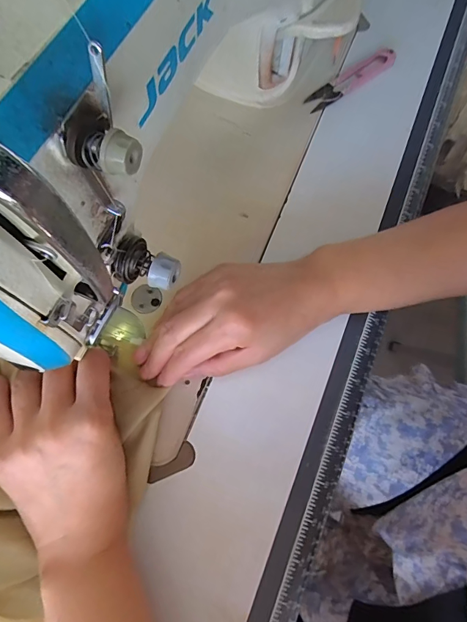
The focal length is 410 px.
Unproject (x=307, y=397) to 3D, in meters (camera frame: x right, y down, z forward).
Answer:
(0.056, 0.065, 0.313)

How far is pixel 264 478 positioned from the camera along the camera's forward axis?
0.962 ft

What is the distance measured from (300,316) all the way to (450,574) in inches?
10.23

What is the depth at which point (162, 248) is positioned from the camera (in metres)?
0.331

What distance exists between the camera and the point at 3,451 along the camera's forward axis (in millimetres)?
235

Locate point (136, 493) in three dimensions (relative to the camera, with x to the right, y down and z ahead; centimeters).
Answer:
(-6.4, 12.0, 27.2)

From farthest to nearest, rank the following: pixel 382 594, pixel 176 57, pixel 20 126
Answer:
pixel 382 594, pixel 176 57, pixel 20 126

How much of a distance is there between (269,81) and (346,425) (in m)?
0.295

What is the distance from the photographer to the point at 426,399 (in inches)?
17.86

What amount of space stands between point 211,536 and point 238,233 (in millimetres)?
230

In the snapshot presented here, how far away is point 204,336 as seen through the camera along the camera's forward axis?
26.7cm

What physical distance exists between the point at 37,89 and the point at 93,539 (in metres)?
0.223

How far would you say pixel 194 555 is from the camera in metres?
0.274

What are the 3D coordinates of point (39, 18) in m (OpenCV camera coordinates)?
(-0.061, -0.093, 0.131)

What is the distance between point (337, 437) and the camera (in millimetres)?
299

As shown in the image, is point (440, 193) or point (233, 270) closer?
point (233, 270)

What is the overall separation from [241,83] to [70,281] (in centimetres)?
27.4

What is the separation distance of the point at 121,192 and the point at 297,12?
0.726 feet

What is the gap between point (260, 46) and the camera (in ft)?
1.045

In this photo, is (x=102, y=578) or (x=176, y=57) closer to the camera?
(x=176, y=57)

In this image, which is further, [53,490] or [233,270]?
[233,270]

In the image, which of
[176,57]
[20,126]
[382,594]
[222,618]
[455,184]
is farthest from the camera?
[455,184]

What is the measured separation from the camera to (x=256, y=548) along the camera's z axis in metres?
0.277
